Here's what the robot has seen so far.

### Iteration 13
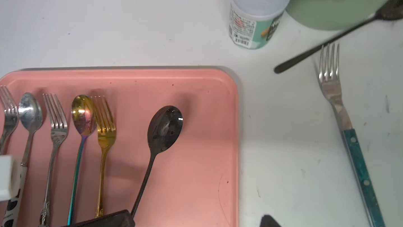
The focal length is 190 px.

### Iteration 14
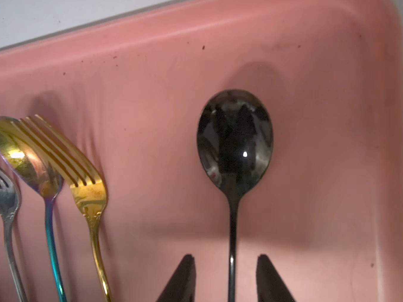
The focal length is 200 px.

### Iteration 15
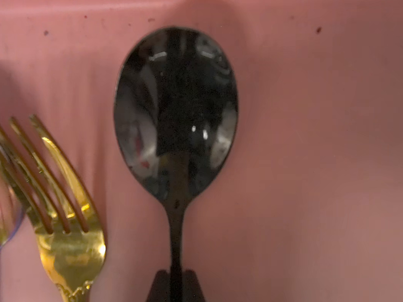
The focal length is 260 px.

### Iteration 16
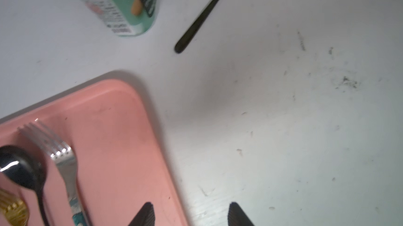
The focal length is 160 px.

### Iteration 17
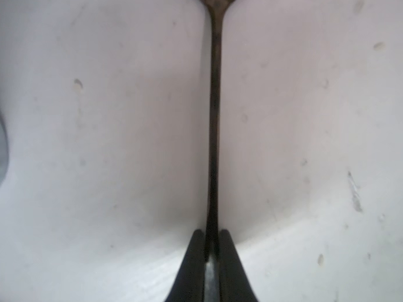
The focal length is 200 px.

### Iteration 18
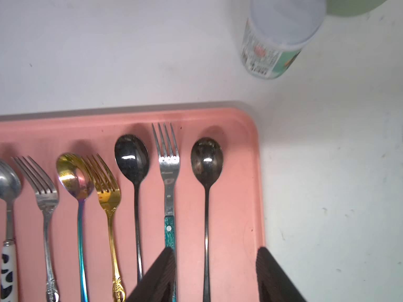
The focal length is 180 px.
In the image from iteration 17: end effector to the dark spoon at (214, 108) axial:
19 millimetres
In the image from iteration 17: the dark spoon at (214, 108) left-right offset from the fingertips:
1 millimetre to the right
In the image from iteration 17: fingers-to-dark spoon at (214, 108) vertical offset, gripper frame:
57 millimetres up
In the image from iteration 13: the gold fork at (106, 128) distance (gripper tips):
213 millimetres
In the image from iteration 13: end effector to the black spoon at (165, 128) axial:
133 millimetres
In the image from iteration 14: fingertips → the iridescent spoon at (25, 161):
139 millimetres
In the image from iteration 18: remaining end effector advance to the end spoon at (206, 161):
109 millimetres
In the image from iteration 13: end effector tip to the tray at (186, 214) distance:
154 millimetres
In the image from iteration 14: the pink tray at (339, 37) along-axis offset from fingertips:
52 millimetres
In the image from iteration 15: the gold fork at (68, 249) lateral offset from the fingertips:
40 millimetres to the left
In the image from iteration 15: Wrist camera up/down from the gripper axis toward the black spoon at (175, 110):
up
